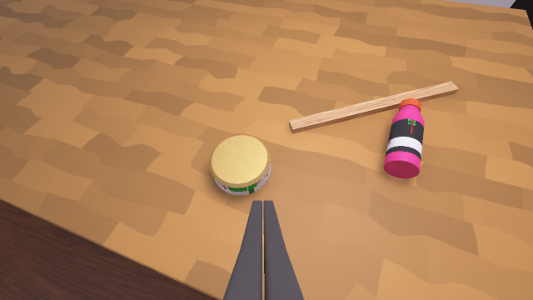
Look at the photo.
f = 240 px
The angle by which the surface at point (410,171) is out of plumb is 0°.
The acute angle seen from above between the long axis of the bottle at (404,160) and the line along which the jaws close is 66°.
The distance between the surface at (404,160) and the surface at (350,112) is 12.1 cm.
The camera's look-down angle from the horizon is 57°.
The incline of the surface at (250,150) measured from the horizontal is 0°.
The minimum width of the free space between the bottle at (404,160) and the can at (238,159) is 15.6 cm.
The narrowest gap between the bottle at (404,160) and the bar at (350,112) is 0.8 cm.
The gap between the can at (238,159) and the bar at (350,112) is 5.8 cm.
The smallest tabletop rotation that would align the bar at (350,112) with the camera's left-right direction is 15°.
